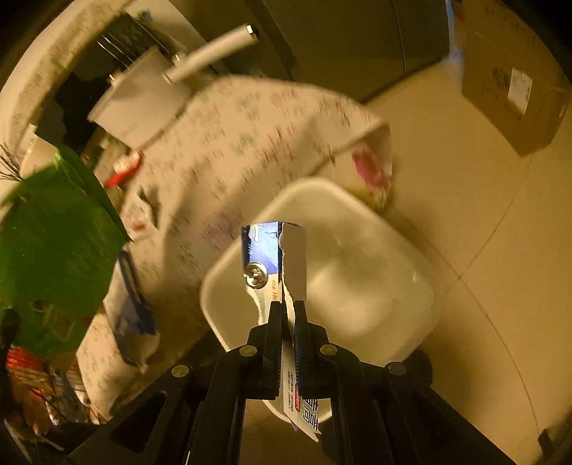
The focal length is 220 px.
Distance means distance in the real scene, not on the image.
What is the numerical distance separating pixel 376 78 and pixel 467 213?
47.8 cm

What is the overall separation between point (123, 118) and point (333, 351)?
0.528 m

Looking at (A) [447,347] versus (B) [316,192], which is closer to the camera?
(B) [316,192]

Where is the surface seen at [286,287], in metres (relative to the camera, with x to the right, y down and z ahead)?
(0.000, 0.018, 0.109)

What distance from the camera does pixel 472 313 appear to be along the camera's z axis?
13.02 inches

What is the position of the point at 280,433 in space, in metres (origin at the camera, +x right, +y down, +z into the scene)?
(-0.018, 0.453, 0.412)

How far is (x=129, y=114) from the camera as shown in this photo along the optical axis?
0.983 ft

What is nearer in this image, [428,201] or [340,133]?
[340,133]

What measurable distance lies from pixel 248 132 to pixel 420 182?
424 millimetres

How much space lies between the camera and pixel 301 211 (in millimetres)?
292

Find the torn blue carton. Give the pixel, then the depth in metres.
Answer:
(275, 258), 0.115 metres

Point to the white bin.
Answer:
(393,286)

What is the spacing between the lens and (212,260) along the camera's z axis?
0.269 metres

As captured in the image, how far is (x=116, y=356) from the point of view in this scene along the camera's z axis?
0.254m

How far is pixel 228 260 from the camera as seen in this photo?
0.277 metres

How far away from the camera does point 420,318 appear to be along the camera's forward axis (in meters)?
0.176

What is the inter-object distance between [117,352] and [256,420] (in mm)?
385

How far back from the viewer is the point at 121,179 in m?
0.358
